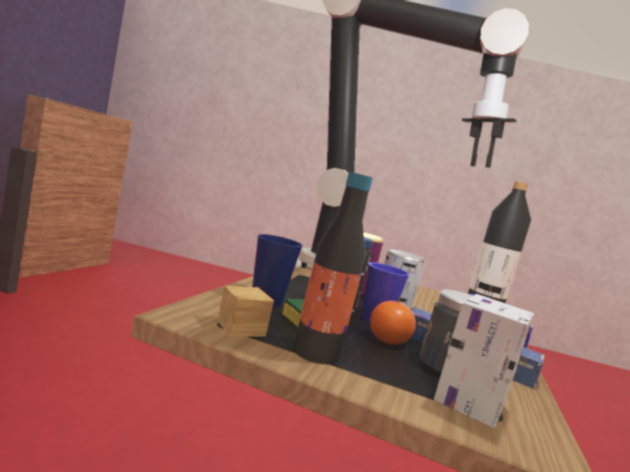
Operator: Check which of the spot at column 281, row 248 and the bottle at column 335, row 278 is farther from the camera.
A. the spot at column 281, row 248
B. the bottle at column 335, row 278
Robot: A. the spot at column 281, row 248
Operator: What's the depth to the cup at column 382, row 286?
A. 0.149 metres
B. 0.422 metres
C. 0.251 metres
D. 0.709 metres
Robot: D. 0.709 metres
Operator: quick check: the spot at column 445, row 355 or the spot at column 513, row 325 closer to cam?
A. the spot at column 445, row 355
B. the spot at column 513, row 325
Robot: B. the spot at column 513, row 325
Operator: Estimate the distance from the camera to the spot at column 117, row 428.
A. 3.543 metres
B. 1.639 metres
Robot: B. 1.639 metres
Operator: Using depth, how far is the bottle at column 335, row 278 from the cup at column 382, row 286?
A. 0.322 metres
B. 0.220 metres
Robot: B. 0.220 metres
